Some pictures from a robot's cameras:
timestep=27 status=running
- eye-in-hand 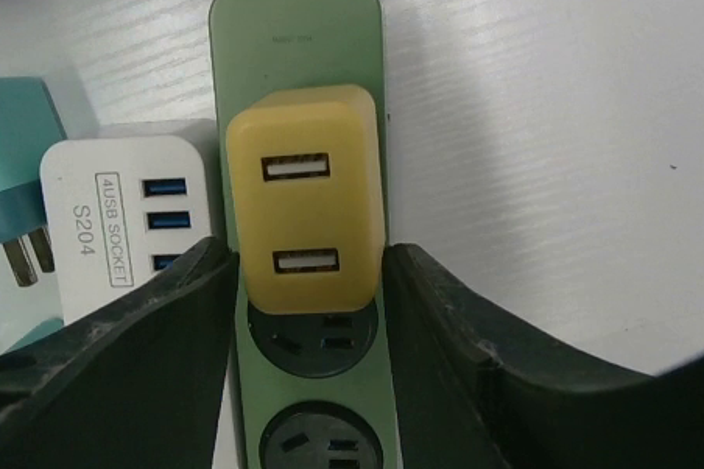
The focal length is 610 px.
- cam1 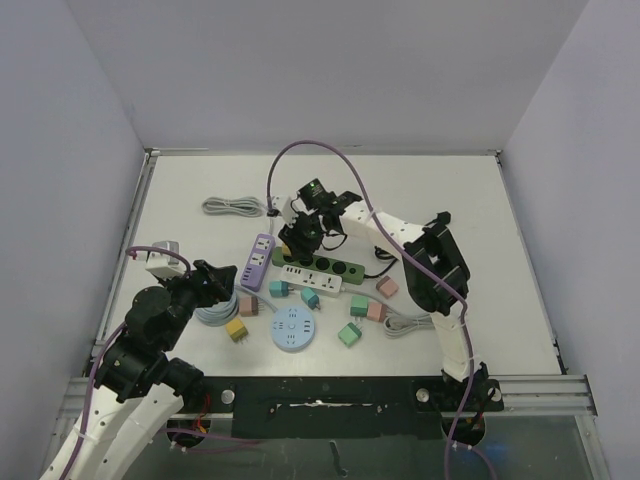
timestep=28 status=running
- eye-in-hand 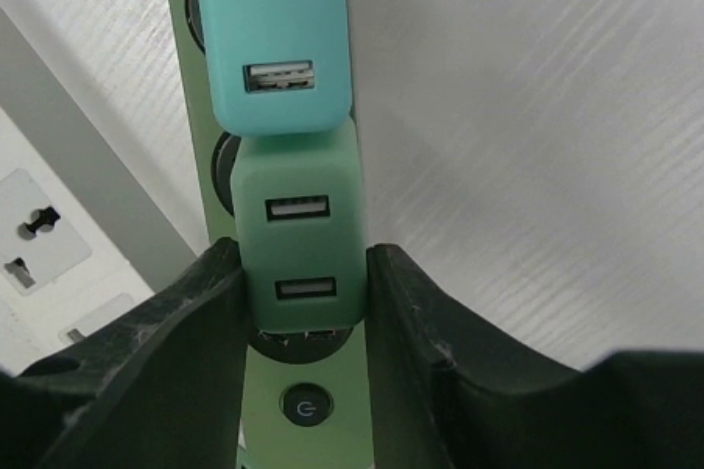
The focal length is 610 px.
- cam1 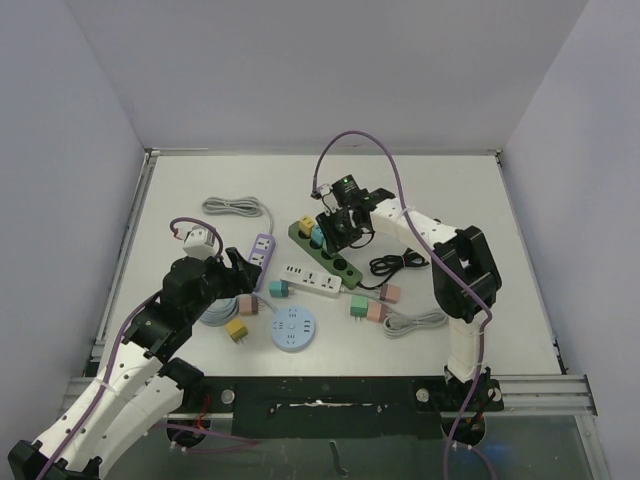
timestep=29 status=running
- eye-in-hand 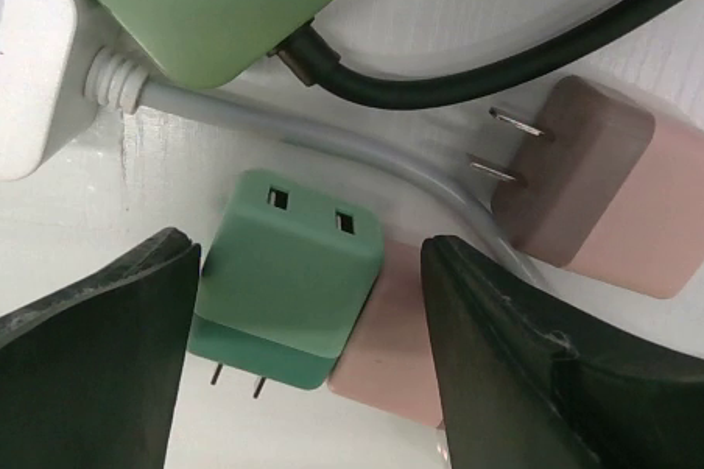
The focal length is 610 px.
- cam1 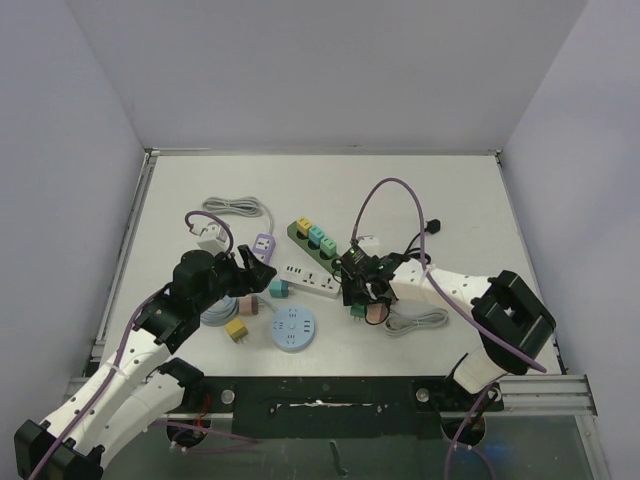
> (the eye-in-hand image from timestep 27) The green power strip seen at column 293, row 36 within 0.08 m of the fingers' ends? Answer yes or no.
yes
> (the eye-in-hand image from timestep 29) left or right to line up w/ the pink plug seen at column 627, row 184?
right
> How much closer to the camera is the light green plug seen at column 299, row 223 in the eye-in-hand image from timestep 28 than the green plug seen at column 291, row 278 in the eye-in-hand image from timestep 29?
0.026 m
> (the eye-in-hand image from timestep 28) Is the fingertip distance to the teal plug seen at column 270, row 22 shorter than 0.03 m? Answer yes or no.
no
